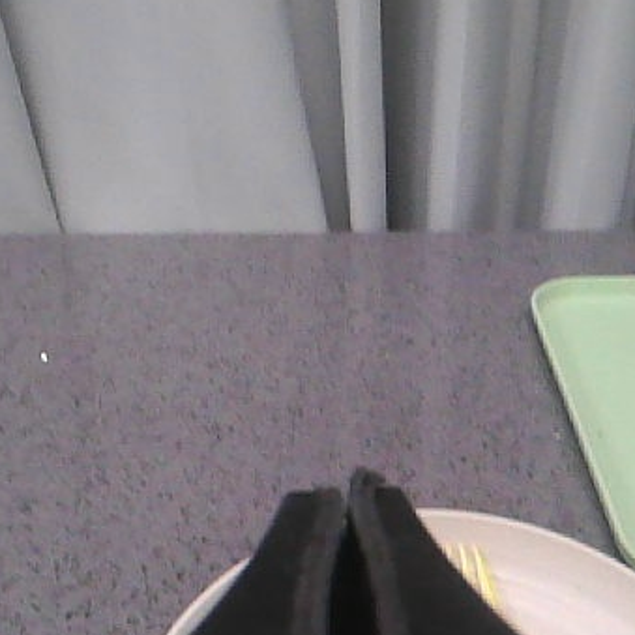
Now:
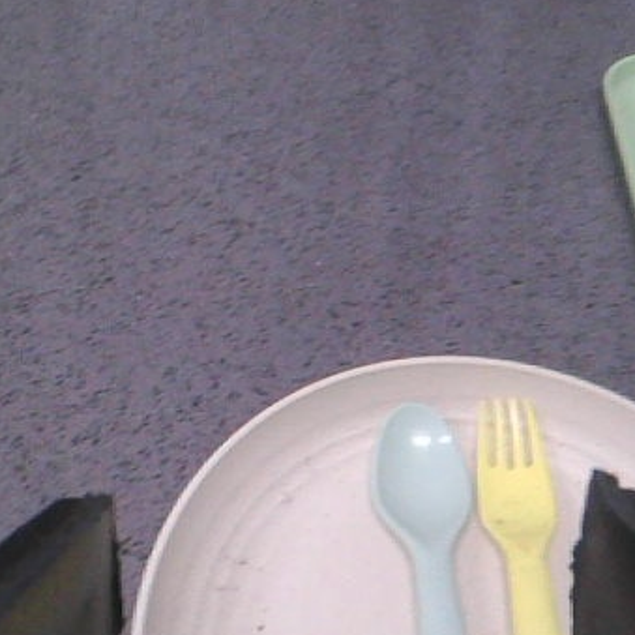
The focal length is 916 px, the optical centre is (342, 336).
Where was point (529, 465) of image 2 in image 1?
hidden
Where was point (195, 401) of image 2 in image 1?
[179, 574]
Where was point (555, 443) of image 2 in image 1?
[502, 581]
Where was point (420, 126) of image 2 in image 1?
[376, 345]
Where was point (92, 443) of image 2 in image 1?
[85, 616]
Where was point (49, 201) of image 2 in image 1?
[53, 422]
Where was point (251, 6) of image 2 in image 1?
[231, 266]
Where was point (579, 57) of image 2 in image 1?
[511, 286]
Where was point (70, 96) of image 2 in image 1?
[74, 341]
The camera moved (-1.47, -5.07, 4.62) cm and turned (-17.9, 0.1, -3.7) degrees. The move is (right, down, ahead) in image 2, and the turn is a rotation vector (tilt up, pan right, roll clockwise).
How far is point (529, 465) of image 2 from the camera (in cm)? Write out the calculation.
Same point in image 1: hidden, so can't triangulate
Estimated depth: about 31.7 cm
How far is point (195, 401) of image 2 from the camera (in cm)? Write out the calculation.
Same point in image 1: (179, 574)
Lens distortion: small
With the camera's turn undone = (179, 574) rotated by (17.9, -0.1, 3.7) degrees = (177, 272)
Disparity in y = 272 - 401 = -129 px
Pixels from centre = 272 - 336 = -64 px
Depth = (focal length * move down - pixels from centre * move ahead) / disparity = (916 * (-5.07) - (-64) * 4.62) / (-129) = (-4644.12 - (-295.68)) / (-129) = -4348.44 / (-129) = 33.7 cm
